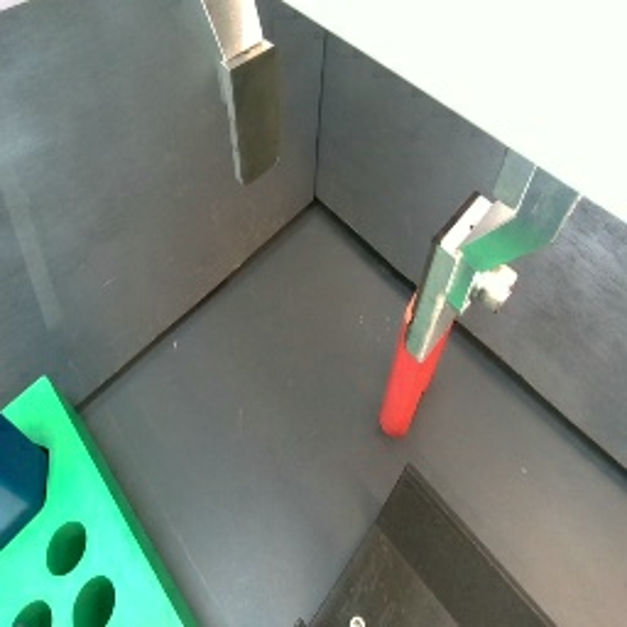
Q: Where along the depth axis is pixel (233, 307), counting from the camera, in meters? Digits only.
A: 0.355
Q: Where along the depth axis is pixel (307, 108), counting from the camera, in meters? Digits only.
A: 0.396
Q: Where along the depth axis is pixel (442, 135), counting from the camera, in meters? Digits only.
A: 0.342
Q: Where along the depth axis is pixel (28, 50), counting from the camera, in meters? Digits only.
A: 0.276
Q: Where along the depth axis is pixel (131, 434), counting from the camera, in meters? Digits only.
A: 0.300
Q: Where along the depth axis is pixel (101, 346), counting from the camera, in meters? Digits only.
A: 0.309
